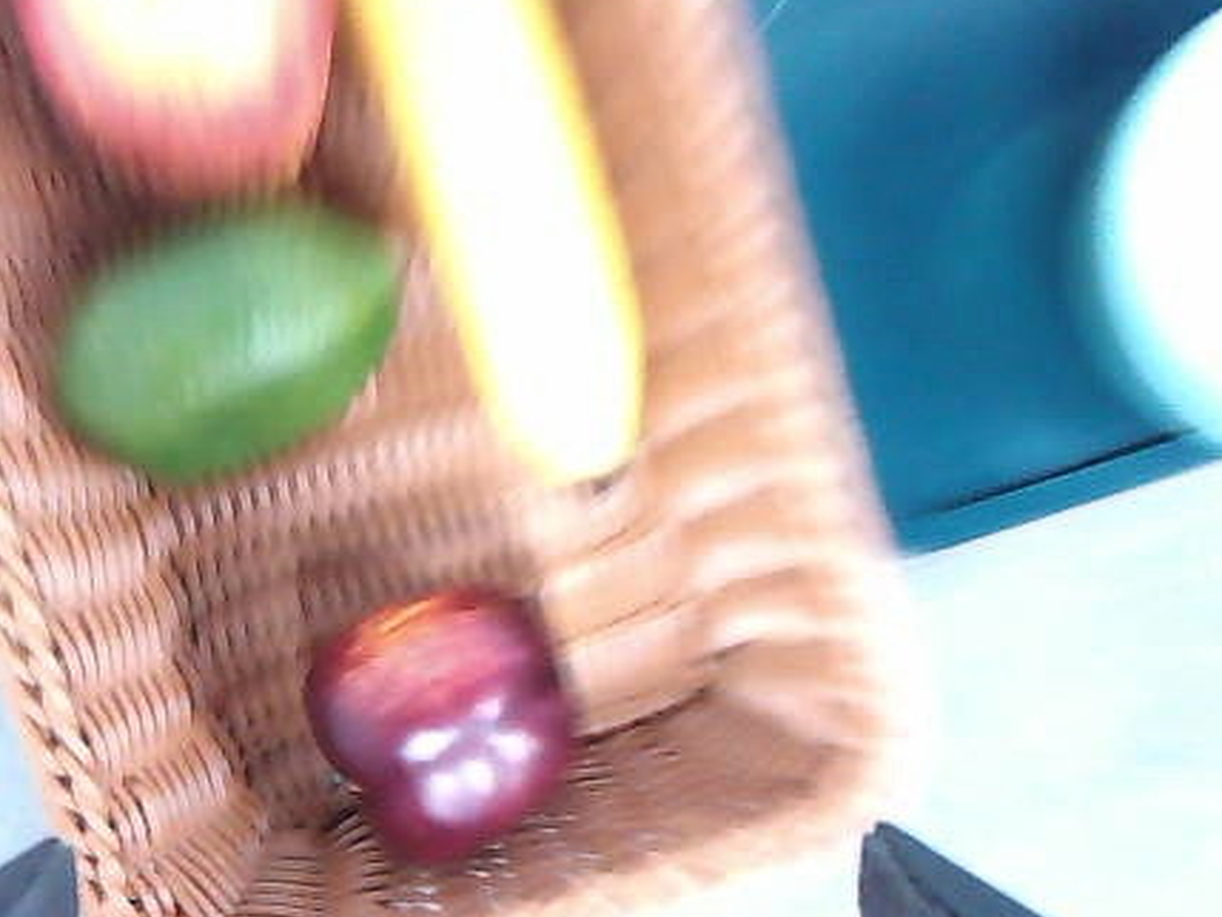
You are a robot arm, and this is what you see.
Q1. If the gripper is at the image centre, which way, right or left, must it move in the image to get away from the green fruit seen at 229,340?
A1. Right

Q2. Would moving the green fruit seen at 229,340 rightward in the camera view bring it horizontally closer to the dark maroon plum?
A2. Yes

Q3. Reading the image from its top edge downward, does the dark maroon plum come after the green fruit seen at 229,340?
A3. Yes

